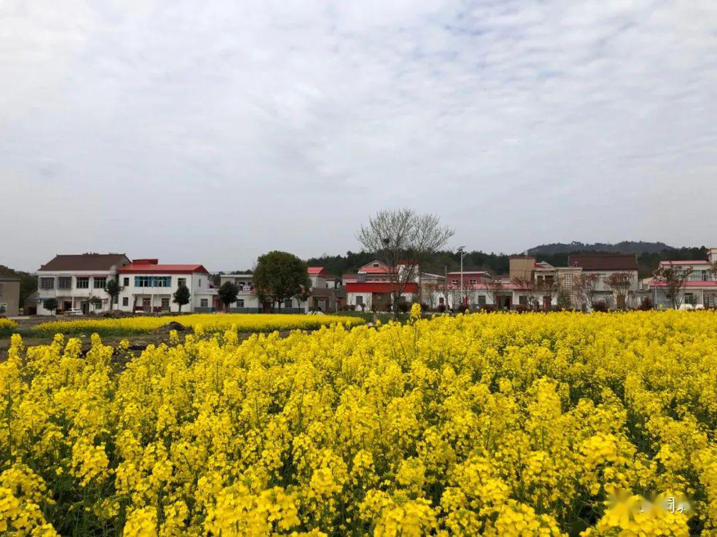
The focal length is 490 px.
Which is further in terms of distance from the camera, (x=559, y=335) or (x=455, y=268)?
(x=455, y=268)

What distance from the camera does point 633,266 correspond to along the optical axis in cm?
5669

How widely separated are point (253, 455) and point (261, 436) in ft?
1.00

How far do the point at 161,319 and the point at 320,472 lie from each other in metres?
20.9

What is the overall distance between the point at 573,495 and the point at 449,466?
0.80m

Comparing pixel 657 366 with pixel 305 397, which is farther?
pixel 657 366

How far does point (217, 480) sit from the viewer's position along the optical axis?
283cm

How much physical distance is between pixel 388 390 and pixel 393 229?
2640cm

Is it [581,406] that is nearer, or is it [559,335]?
[581,406]

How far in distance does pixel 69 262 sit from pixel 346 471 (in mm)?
65762

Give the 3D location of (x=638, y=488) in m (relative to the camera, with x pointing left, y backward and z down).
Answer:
(-1.74, -3.05, 1.37)

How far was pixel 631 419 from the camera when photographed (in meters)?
4.95

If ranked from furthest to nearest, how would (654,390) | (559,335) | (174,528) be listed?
(559,335), (654,390), (174,528)

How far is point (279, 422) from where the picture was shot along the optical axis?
3.63m

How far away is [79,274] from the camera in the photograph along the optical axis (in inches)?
2228

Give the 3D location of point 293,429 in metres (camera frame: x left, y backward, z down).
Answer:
(0.53, -3.97, 1.31)

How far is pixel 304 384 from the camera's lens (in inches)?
201

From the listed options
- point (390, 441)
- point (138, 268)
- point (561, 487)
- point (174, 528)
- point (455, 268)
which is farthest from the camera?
point (455, 268)

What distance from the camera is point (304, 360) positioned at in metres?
6.41

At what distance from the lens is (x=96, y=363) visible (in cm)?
681

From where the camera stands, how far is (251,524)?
2.08m

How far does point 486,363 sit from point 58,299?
62534 mm

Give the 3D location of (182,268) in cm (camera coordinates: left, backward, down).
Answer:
(1988, -5541, 4)
